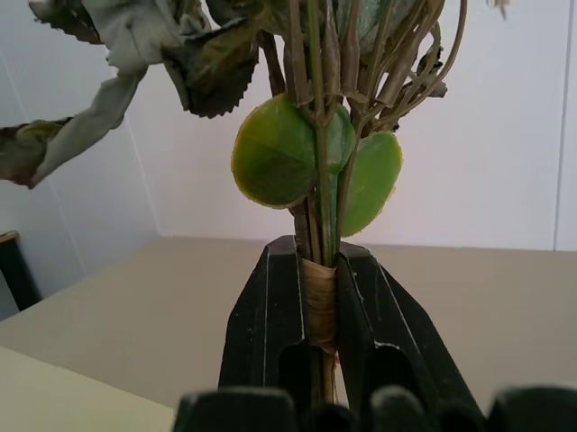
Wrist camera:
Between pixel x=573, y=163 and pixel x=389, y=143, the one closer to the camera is pixel x=389, y=143.
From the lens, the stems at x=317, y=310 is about 8.3 cm away.
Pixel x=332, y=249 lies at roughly 8.6 cm from the camera.
